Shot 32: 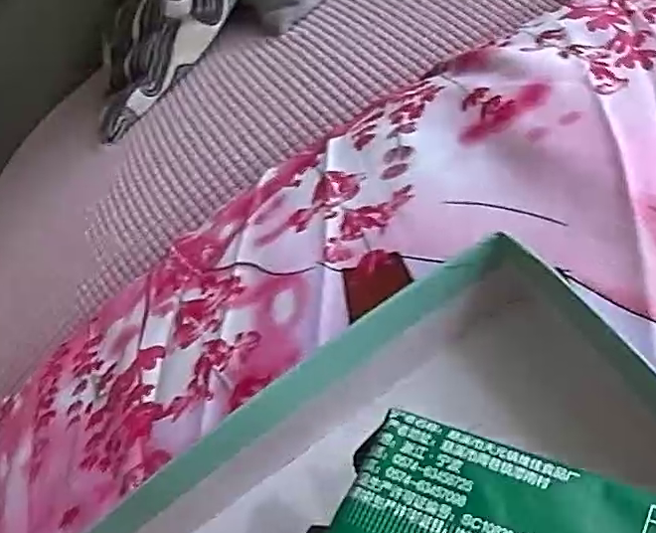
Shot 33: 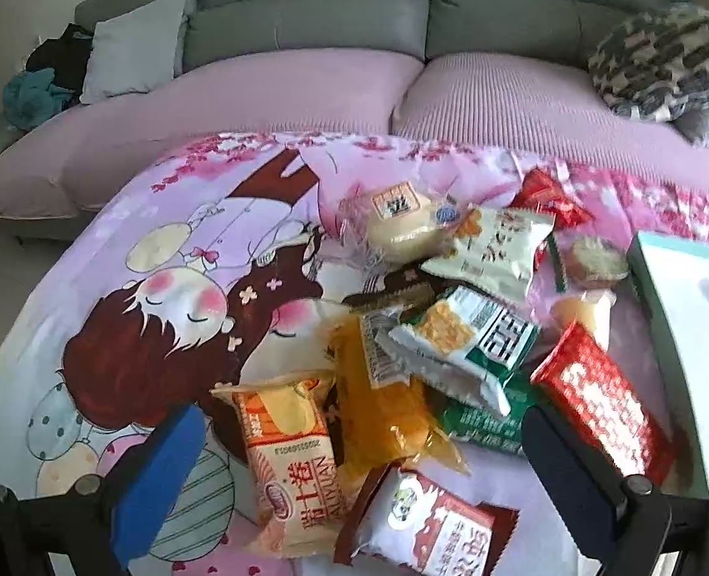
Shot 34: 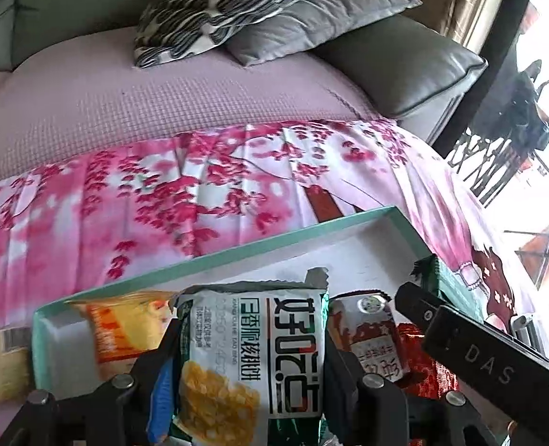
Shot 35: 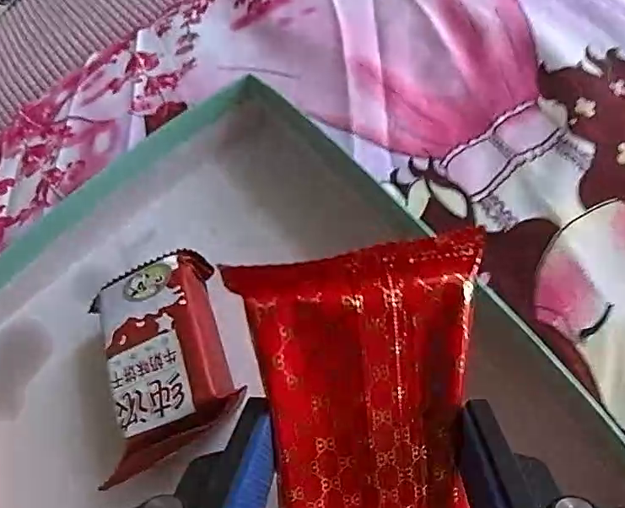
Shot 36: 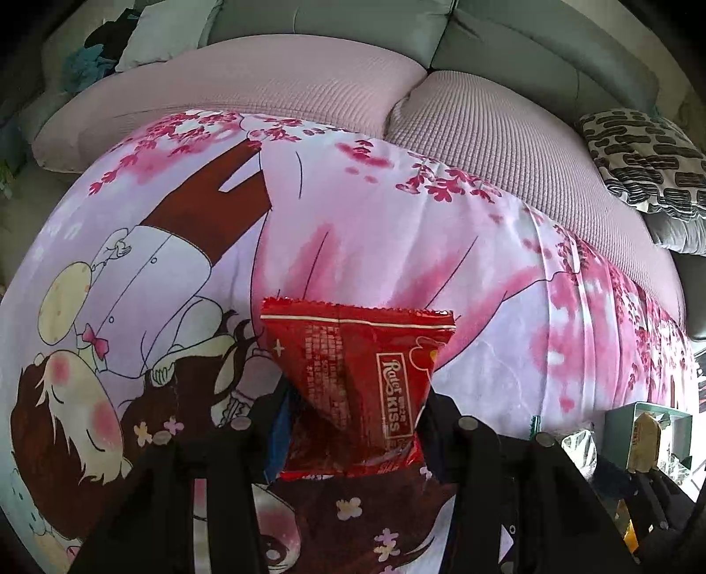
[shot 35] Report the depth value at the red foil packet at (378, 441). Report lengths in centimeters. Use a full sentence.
The camera sees the red foil packet at (378, 441) at a depth of 11.3 centimetres.
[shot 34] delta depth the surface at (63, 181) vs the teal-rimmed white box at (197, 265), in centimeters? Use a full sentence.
Along the optical axis, the surface at (63, 181) is offset behind the teal-rimmed white box at (197, 265) by 4.9 centimetres.
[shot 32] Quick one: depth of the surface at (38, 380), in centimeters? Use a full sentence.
The camera is separated from the surface at (38, 380) by 35.0 centimetres.
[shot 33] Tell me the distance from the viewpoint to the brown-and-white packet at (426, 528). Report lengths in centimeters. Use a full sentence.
In camera coordinates, the brown-and-white packet at (426, 528) has a depth of 13.0 centimetres.
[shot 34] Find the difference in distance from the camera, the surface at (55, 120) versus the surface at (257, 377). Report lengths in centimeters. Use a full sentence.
Depth-wise, the surface at (55, 120) exceeds the surface at (257, 377) by 19.4 centimetres.
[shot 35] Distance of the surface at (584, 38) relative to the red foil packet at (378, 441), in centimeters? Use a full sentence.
The distance from the red foil packet at (378, 441) to the surface at (584, 38) is 24.0 centimetres.
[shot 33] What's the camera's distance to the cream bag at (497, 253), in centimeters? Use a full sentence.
The depth of the cream bag at (497, 253) is 21.8 centimetres.
